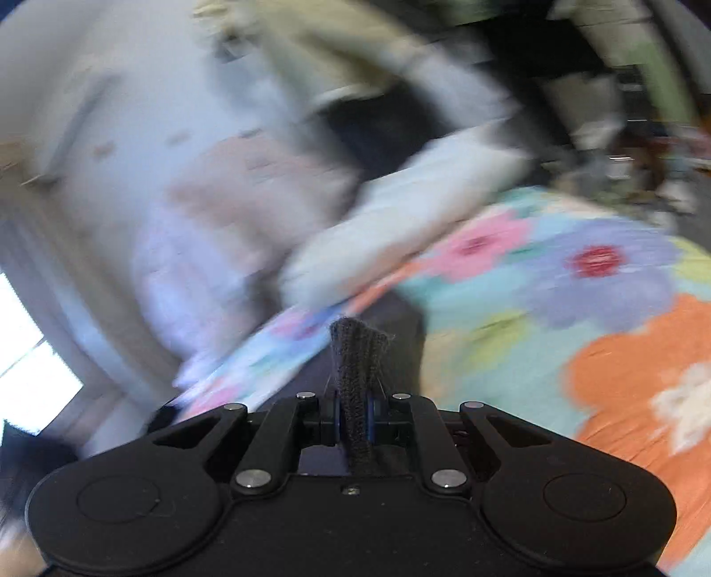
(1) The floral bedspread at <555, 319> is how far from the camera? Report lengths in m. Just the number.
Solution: 0.202
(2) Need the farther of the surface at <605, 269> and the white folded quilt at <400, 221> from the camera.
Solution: white folded quilt at <400, 221>
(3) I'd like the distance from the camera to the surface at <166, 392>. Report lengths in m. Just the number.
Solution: 1.364
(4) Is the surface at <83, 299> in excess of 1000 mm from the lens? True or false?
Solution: True.
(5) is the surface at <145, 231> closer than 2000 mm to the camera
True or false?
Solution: True.
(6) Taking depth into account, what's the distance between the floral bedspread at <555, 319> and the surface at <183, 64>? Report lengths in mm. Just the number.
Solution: 1704
